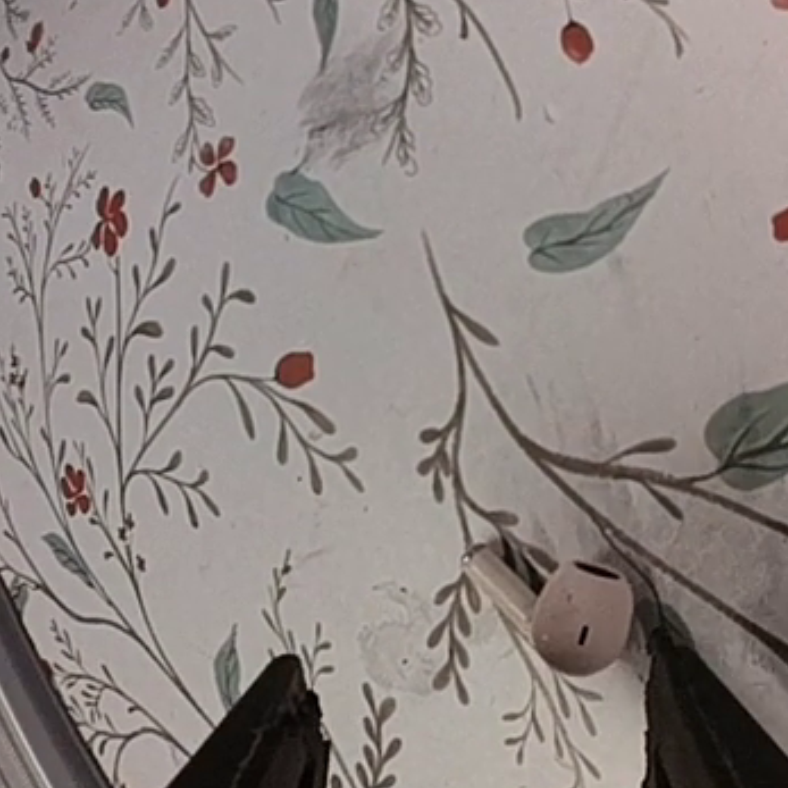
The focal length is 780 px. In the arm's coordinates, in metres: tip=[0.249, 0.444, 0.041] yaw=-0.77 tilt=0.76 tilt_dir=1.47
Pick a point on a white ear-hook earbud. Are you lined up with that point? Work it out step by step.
White ear-hook earbud: at (575, 623)
Spot straight below the gripper: (542, 649)
Gap right in the picture ≈ 0.005 m
Gap up in the picture ≈ 0.003 m
Picture right, in the arm's axes = (cos(yaw), sin(yaw)) = (cos(-0.77), sin(-0.77)) = (0.718, -0.696)
Picture up, in the arm's axes = (-sin(yaw), cos(yaw)) = (0.696, 0.718)
Move = gap right × picture right + gap up × picture up = 0.005 × (0.718, -0.696) + 0.003 × (0.696, 0.718) = (0.006, -0.001) m
Goal = tip + move = (0.249, 0.444) + (0.006, -0.001) = (0.255, 0.443) m
Length of the move = √(0.006² + (-0.001)²) = 0.006 m
Lined up (within 0.02 m)? 0.006 < 0.02, so yes
